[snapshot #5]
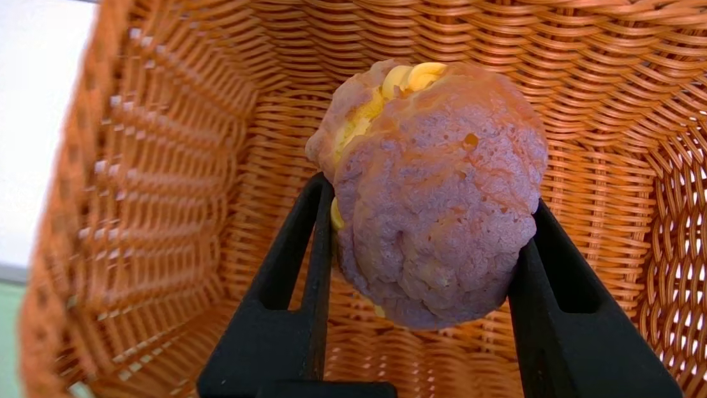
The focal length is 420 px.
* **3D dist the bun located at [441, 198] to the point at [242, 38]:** 16 cm
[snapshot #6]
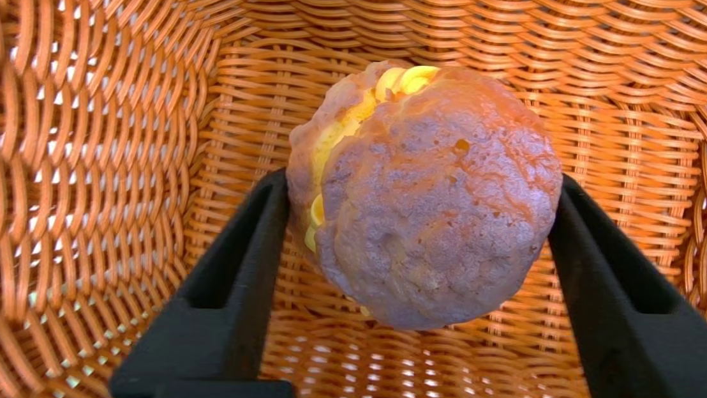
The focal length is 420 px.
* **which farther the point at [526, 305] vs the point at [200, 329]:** the point at [526, 305]
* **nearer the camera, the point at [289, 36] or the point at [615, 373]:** the point at [615, 373]
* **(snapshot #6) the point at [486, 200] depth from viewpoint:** 9 cm
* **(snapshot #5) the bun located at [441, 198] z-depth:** 10 cm
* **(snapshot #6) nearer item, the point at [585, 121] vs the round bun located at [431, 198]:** the round bun located at [431, 198]
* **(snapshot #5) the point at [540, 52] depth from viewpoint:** 17 cm
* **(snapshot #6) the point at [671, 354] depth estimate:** 6 cm
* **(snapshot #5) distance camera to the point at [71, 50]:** 26 cm
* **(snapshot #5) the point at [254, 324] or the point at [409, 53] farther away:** the point at [409, 53]
